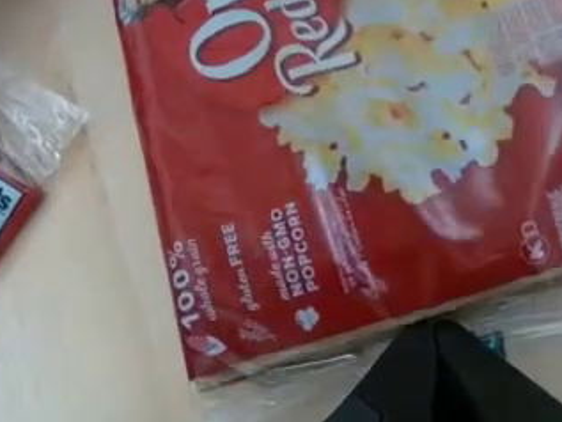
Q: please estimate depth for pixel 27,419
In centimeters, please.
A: Pixel 27,419 sits about 14 centimeters away.
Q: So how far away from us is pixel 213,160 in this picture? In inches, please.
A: 5 inches, roughly.
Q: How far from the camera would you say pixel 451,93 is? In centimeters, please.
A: It's 10 centimeters away.
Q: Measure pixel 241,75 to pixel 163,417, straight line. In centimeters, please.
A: I get 7 centimeters.
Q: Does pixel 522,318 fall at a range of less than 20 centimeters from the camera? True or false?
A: True
